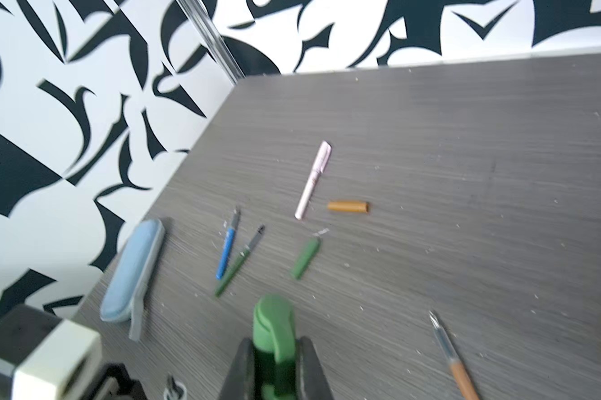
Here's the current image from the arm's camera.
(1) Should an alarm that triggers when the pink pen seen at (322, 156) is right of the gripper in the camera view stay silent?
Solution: no
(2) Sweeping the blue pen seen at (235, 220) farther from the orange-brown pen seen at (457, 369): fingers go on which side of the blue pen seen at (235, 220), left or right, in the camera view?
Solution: right
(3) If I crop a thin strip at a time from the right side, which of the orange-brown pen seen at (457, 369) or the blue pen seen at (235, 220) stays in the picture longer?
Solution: the blue pen
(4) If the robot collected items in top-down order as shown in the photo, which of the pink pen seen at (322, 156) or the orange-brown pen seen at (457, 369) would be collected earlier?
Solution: the pink pen
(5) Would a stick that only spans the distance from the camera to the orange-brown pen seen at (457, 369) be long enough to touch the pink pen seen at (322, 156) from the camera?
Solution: no
